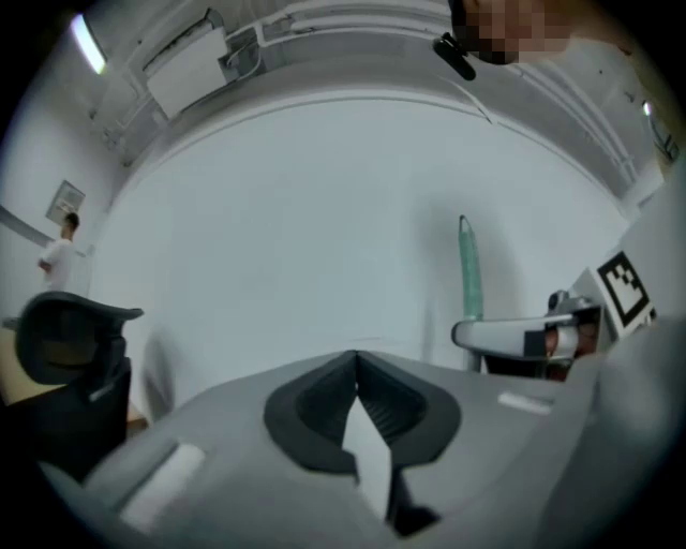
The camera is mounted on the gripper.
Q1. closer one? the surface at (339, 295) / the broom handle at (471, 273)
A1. the broom handle at (471, 273)

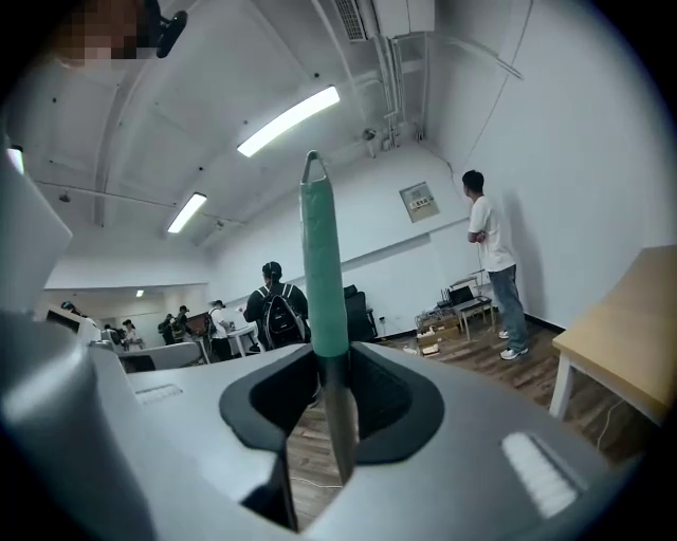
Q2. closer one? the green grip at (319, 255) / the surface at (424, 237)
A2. the green grip at (319, 255)

